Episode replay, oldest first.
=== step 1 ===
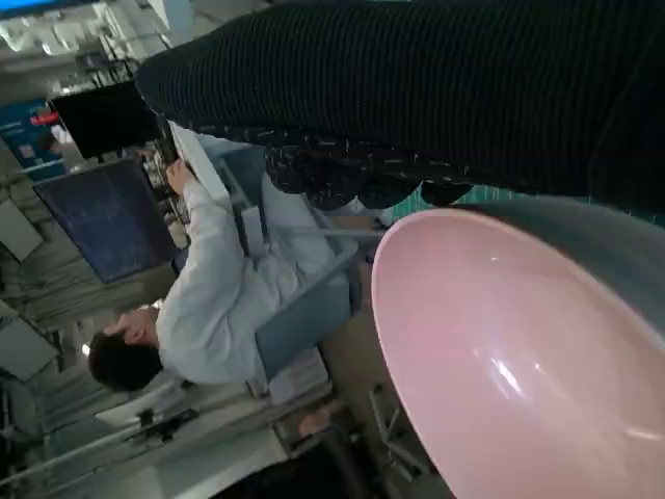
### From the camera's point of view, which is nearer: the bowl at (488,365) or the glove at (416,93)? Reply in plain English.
Of the bowl at (488,365) and the glove at (416,93), the camera is closer to the glove.

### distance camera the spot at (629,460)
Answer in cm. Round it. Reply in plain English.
The depth at the spot at (629,460) is 13 centimetres.

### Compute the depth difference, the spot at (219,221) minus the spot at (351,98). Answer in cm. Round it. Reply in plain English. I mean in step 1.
The depth offset of the spot at (219,221) relative to the spot at (351,98) is 103 centimetres.

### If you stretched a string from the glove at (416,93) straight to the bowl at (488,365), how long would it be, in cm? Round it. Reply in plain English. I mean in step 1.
The glove at (416,93) and the bowl at (488,365) are 13 centimetres apart.

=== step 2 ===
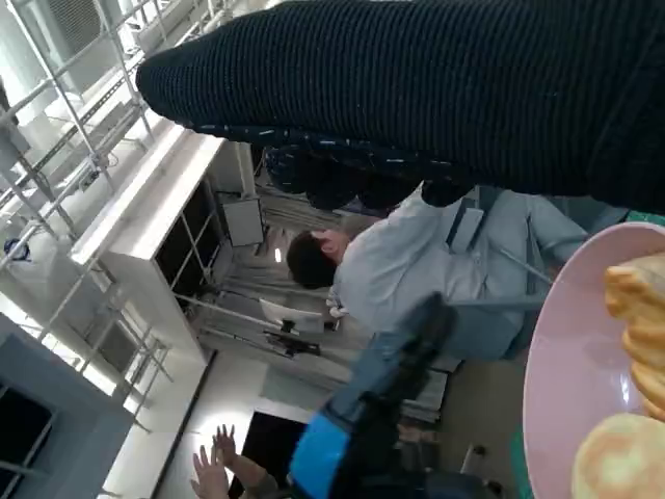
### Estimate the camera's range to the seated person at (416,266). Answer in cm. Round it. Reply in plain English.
The picture puts the seated person at (416,266) at a depth of 108 centimetres.

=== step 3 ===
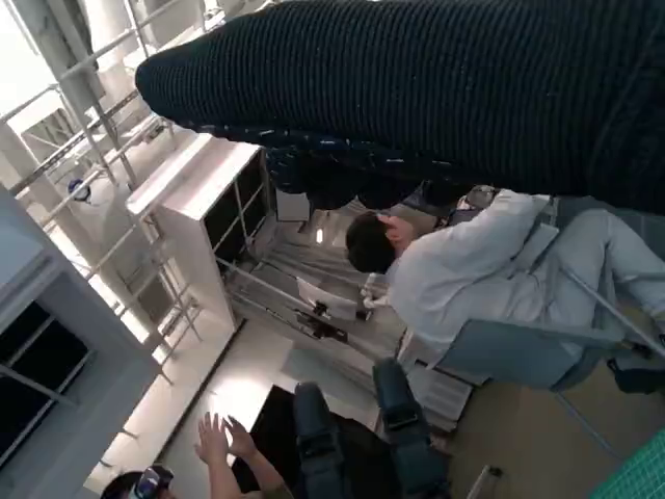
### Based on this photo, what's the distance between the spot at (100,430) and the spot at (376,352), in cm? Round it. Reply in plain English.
Measured in 3D, the distance from the spot at (100,430) to the spot at (376,352) is 259 centimetres.

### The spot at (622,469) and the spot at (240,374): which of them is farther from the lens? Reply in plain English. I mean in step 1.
Measured from the camera, the farther of the spot at (622,469) and the spot at (240,374) is the spot at (240,374).

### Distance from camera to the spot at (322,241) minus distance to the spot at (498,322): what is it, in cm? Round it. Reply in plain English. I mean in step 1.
The front-to-back separation from the spot at (498,322) back to the spot at (322,241) is 110 centimetres.

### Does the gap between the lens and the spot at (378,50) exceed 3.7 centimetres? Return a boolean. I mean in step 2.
true

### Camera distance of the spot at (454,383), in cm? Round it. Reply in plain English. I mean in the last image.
The estimated depth of the spot at (454,383) from the camera is 397 centimetres.

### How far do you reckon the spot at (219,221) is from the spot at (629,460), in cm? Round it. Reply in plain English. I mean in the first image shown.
The segment joining the spot at (219,221) and the spot at (629,460) has a length of 105 centimetres.

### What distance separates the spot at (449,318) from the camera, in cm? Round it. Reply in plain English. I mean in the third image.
The spot at (449,318) appears at a camera distance of 127 centimetres.

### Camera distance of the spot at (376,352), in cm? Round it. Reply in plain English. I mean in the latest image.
The distance from the camera to the spot at (376,352) is 444 centimetres.

